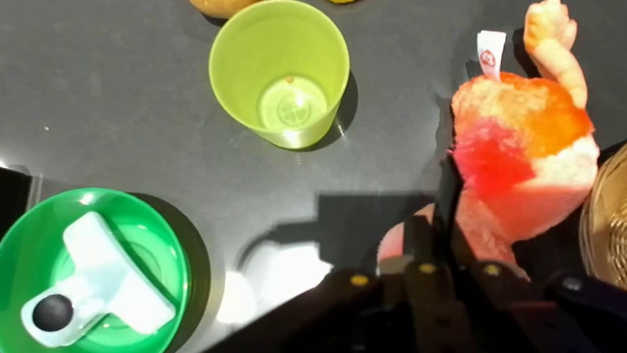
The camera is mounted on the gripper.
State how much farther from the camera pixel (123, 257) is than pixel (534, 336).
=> about 233 millimetres
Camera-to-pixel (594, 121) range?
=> about 335 millimetres
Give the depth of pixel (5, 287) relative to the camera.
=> about 312 millimetres
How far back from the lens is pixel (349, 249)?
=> about 335 millimetres
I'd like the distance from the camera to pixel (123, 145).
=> about 361 millimetres
